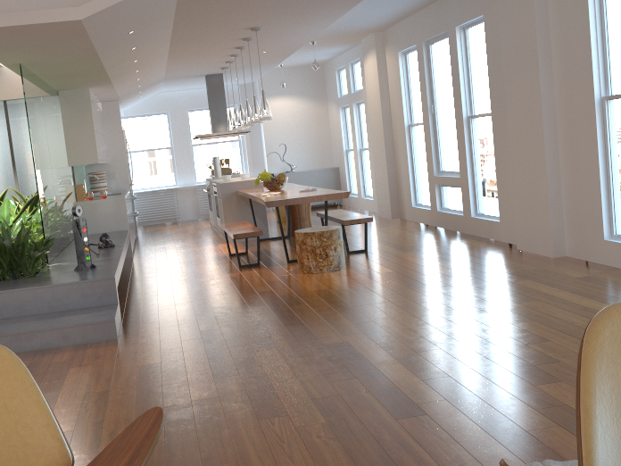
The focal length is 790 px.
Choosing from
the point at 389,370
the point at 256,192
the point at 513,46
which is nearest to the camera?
the point at 389,370

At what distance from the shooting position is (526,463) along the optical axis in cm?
293

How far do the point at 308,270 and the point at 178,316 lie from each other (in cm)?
176

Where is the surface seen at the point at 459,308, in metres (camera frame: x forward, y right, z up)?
(5.52, 1.02, -0.52)

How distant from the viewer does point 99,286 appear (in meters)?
6.12

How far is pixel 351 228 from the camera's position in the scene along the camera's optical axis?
11.0 meters

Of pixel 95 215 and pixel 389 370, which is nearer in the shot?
pixel 389 370

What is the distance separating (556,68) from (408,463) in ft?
15.9

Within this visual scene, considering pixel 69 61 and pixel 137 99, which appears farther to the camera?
pixel 137 99

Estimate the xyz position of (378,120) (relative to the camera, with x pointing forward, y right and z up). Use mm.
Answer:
(11756, 1001, 1652)

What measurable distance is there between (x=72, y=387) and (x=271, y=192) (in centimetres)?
484

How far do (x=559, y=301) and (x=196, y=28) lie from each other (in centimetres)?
459

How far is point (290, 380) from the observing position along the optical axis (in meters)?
4.20

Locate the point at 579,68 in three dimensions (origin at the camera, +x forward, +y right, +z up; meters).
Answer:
(6.56, 2.17, 1.33)

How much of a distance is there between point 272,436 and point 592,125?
426cm

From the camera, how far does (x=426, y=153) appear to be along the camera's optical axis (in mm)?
10328

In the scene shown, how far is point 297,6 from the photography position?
295 inches

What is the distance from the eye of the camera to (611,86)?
6.36 m

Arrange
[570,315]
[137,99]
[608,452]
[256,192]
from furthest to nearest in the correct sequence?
[137,99] > [256,192] > [570,315] > [608,452]

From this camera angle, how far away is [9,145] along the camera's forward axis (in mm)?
10585

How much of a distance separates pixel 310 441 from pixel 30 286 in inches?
140

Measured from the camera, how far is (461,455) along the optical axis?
3.05 meters

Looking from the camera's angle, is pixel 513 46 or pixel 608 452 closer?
pixel 608 452
